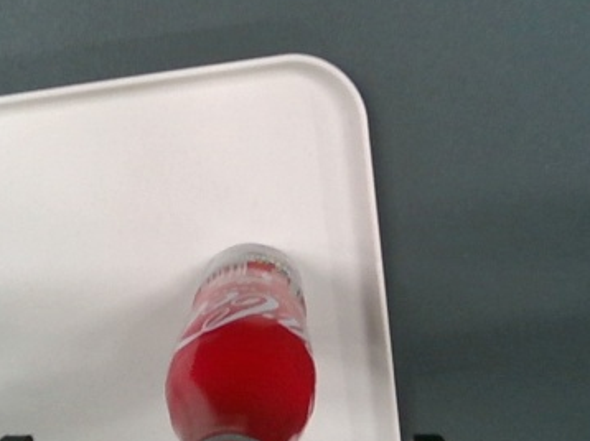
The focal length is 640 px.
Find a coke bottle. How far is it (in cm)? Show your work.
Pixel: (239, 389)
Edges: (170, 413), (309, 413)
Span in the image = 309 - 170 = 139 px
True span ≈ 4.4 cm
Distance = focal length × true span / span in the image = 640 × 4.4 / 139 = 20.3 cm
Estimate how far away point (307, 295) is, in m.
0.324
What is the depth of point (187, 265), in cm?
32.2
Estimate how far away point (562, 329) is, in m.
0.329
